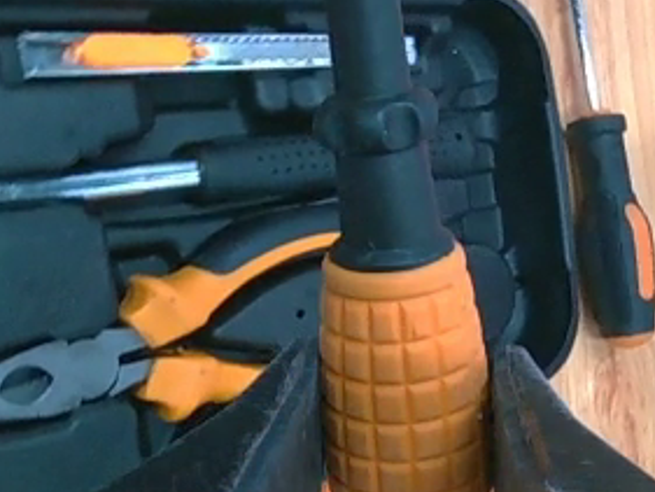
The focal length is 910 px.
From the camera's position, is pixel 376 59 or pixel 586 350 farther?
pixel 586 350

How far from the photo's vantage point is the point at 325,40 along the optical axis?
27.9 centimetres

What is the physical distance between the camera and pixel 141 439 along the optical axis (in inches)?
9.57

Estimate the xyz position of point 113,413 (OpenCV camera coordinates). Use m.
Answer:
(-0.053, 0.042, 0.238)

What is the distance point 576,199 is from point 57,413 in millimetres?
226

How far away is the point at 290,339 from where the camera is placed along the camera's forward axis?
0.274m

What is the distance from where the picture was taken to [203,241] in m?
0.267

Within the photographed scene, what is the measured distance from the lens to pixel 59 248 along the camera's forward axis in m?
0.233

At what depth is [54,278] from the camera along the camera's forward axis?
0.762 ft

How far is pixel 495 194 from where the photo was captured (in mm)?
344

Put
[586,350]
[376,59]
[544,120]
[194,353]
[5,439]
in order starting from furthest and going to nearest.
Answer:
[586,350] → [544,120] → [194,353] → [5,439] → [376,59]

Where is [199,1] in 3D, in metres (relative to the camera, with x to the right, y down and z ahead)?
(-0.034, -0.066, 0.251)

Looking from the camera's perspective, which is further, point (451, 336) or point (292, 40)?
point (292, 40)

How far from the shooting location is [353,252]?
0.414ft

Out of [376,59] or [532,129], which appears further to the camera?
[532,129]

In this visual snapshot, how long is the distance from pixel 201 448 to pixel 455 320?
42 mm

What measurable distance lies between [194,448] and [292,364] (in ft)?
0.115

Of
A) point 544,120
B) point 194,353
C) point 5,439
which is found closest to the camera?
point 5,439

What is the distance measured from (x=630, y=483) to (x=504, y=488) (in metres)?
0.025

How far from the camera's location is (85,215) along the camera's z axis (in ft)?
0.781

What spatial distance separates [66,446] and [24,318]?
0.033 m

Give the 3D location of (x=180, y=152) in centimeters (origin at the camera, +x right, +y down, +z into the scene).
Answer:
(-4.1, -2.7, 26.7)

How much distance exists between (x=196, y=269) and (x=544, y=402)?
0.157 meters
